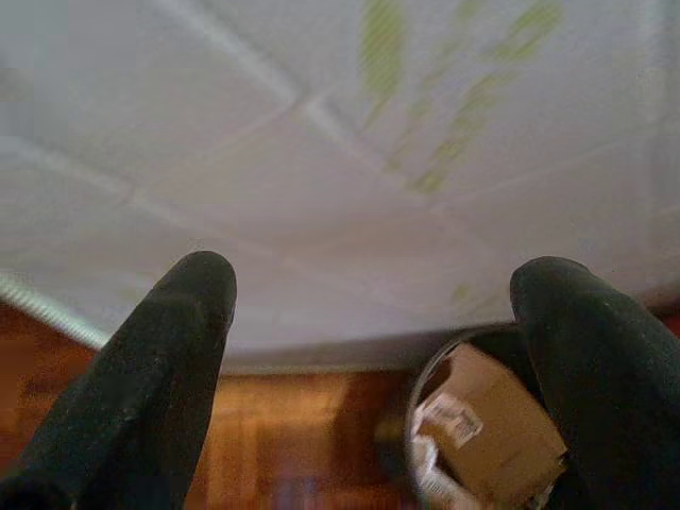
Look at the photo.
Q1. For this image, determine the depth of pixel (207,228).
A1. 10.0 inches

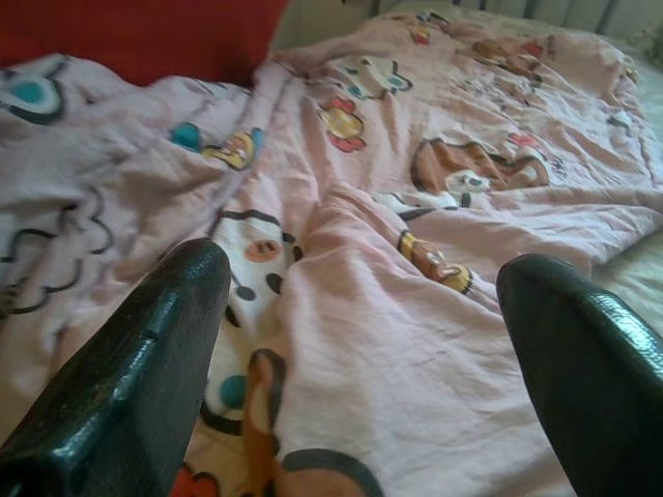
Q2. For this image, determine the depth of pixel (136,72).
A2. 20.1 inches

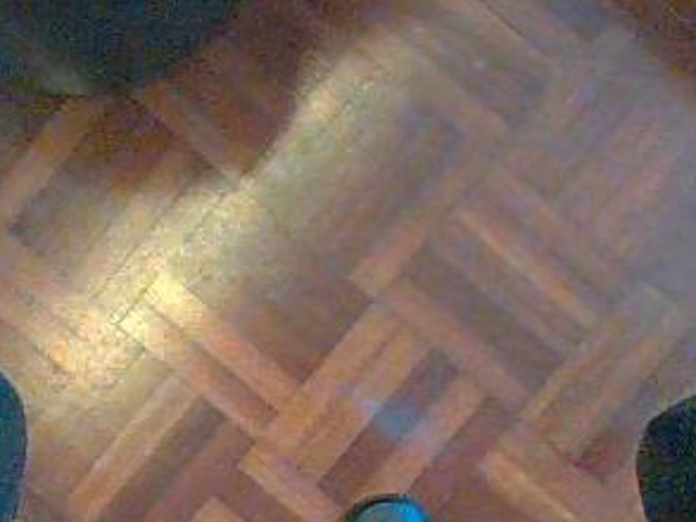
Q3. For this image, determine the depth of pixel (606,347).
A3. 25.7 inches

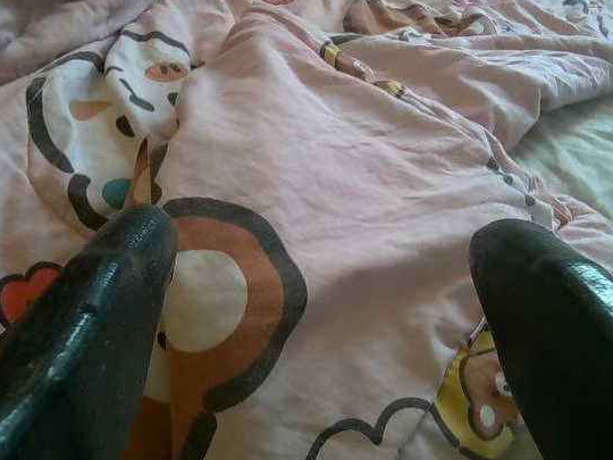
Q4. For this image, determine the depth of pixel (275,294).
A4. 7.6 inches

